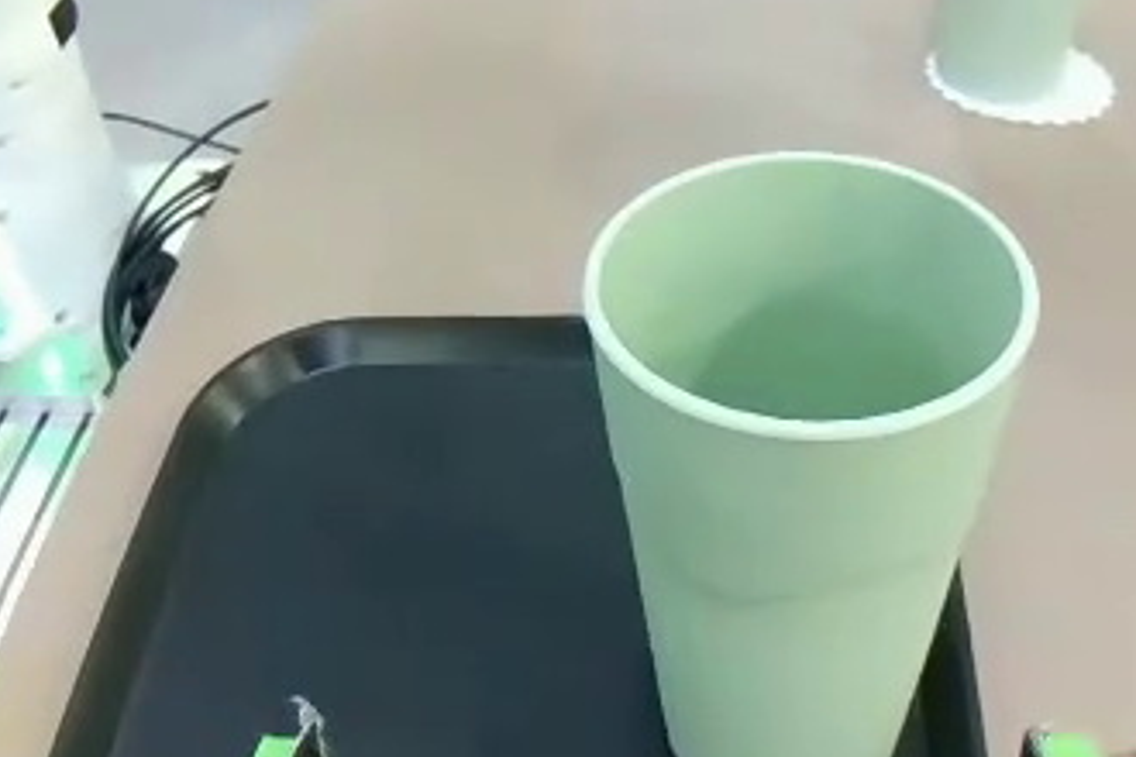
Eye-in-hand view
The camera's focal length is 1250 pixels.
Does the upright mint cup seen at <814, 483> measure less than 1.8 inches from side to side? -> No.
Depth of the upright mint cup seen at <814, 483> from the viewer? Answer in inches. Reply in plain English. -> Relative to the camera, the upright mint cup seen at <814, 483> sits at a depth of 8.3 inches.
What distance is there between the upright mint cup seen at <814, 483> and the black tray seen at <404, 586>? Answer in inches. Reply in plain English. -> The upright mint cup seen at <814, 483> and the black tray seen at <404, 586> are 8.2 inches apart.
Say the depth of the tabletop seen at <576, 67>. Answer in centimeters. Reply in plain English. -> The range from the camera to the tabletop seen at <576, 67> is 62.5 centimeters.
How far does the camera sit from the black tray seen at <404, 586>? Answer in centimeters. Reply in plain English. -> In camera coordinates, the black tray seen at <404, 586> has a depth of 38.6 centimeters.
